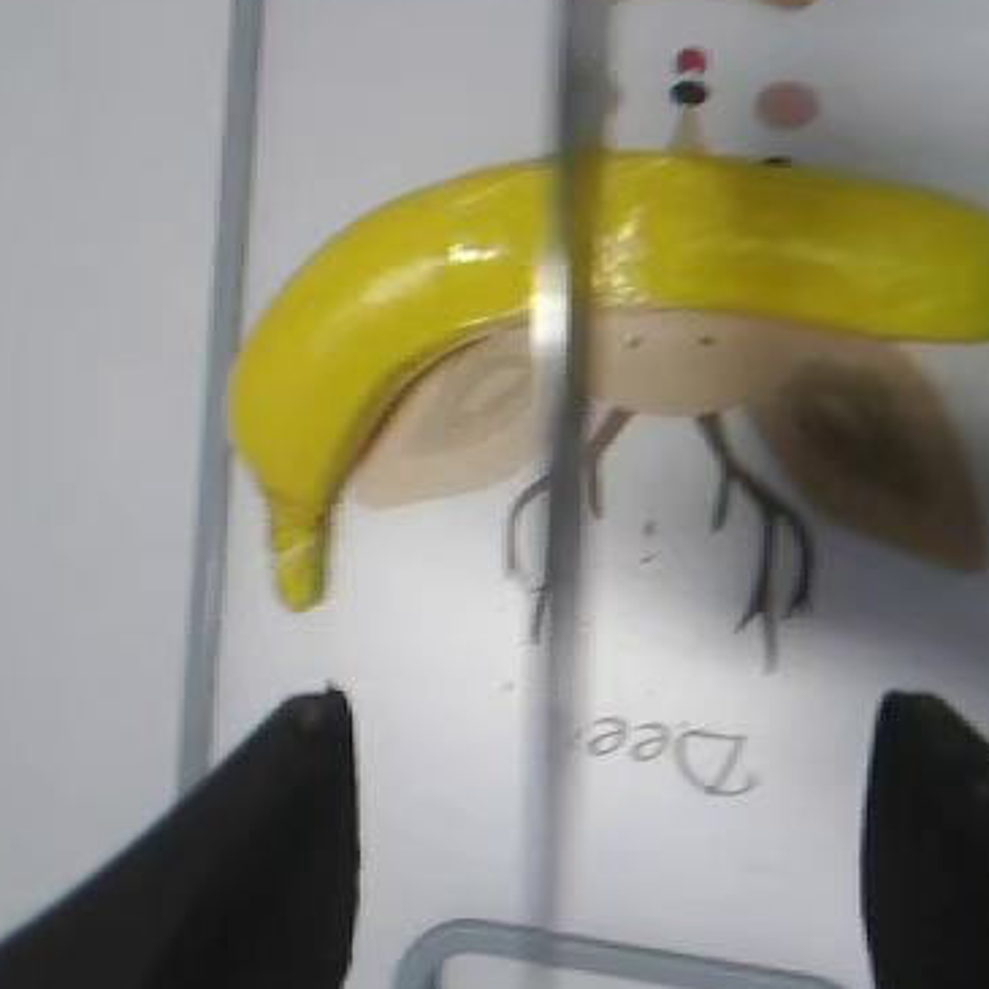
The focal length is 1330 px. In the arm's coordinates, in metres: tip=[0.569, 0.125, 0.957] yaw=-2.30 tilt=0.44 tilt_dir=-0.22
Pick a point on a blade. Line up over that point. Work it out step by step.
Blade: pixel (554, 293)
Where the gripper would land: (772, 612)
Offset right in the image ≈ -0.042 m
Offset up in the image ≈ 0.066 m
Image right, in the arm's axes = (cos(yaw), sin(yaw)) = (cos(-2.30), sin(-2.30)) = (-0.666, -0.746)
Image up, in the arm's axes = (-sin(yaw), cos(yaw)) = (0.746, -0.666)
Move = offset right · image right + offset up · image up = -0.042 · (-0.666, -0.746) + 0.066 · (0.746, -0.666) = (0.077, -0.013) m
Target = tip + move = (0.569, 0.125) + (0.077, -0.013) = (0.646, 0.112) m
Length of the move = √(0.077² + (-0.013)²) = 0.078 m
Lined up before moving (within 0.02 m)? 0.078 ≥ 0.02, so no
